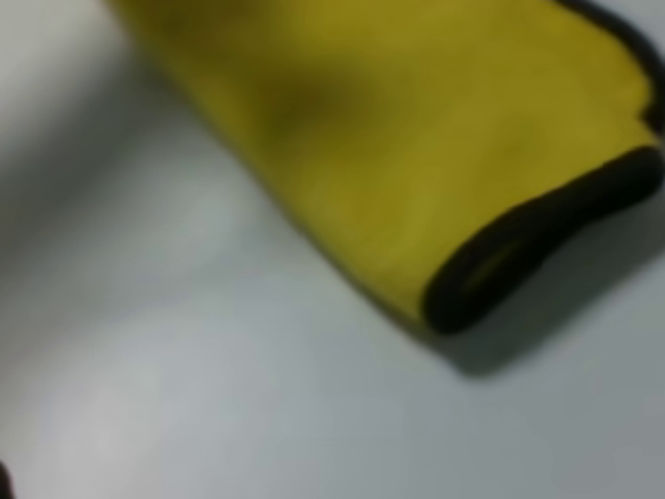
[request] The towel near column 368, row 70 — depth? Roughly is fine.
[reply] 46 cm
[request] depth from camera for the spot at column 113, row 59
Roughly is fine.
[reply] 51 cm
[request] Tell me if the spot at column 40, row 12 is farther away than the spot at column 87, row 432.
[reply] yes
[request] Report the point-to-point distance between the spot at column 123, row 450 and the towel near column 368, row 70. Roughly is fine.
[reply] 18 cm
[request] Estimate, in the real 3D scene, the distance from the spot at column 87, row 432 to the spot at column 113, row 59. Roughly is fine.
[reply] 18 cm
